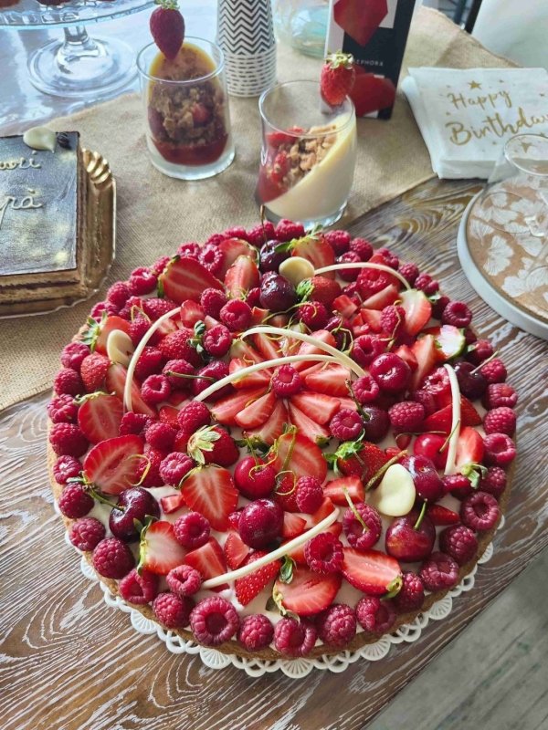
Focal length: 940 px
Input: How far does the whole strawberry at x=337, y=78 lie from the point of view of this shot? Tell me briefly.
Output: I'd say 727 mm.
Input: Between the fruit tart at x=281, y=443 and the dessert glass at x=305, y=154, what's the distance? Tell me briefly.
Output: It comes to 269 mm.
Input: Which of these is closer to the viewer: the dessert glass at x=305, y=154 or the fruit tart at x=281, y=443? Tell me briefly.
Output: The fruit tart is closer.
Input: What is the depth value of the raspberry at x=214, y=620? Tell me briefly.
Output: It's 518 mm away.
